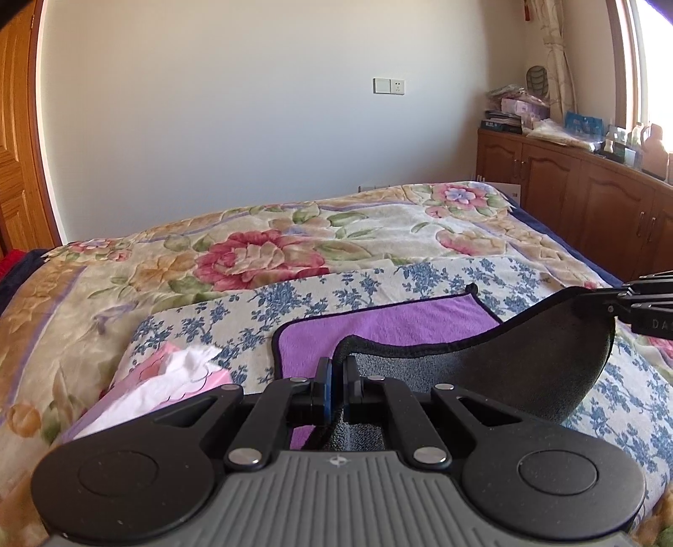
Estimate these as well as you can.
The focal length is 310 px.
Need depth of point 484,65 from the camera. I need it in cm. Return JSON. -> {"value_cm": 135.1}
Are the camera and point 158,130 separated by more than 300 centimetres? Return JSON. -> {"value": false}
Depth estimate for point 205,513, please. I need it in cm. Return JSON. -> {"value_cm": 4.1}
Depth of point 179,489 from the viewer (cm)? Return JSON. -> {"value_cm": 4.5}
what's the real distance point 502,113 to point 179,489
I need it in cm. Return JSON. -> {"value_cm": 192.2}
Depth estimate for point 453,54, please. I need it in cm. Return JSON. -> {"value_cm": 129.8}
